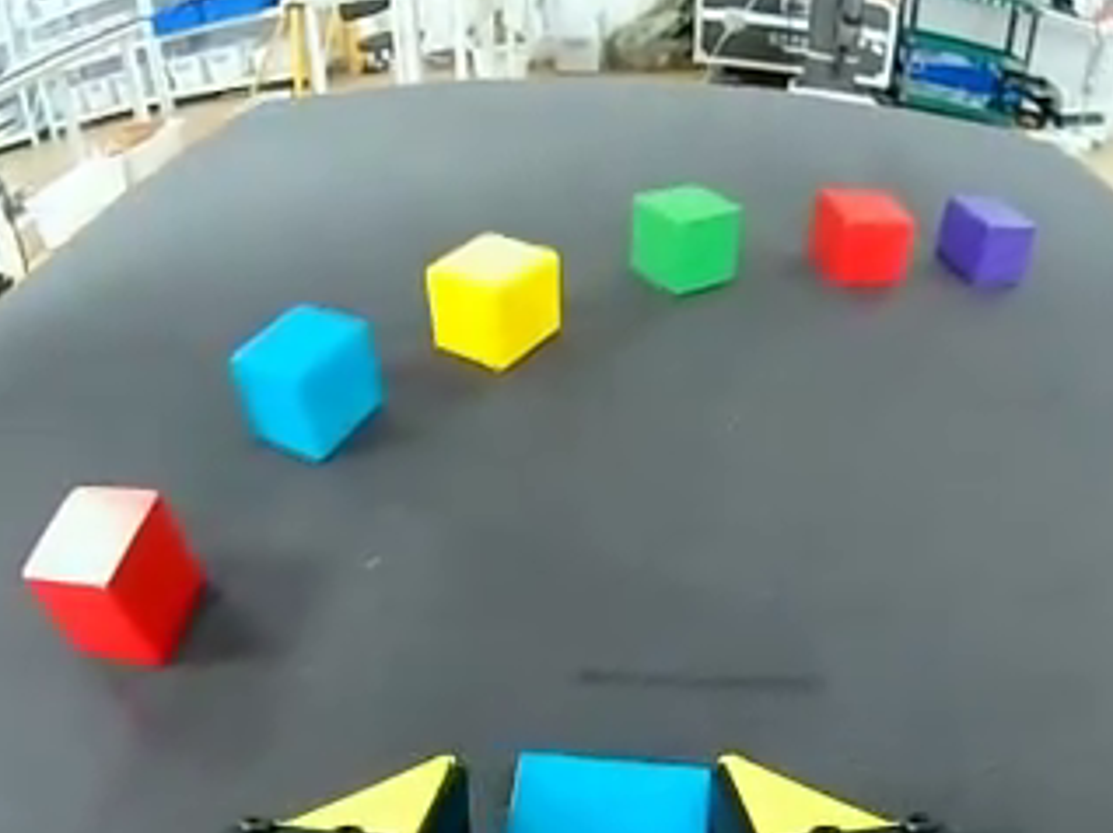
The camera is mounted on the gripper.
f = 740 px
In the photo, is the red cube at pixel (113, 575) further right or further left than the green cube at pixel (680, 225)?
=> left
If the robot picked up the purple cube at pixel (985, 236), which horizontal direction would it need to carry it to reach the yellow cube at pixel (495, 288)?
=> left
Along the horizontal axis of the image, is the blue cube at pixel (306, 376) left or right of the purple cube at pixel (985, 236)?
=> left
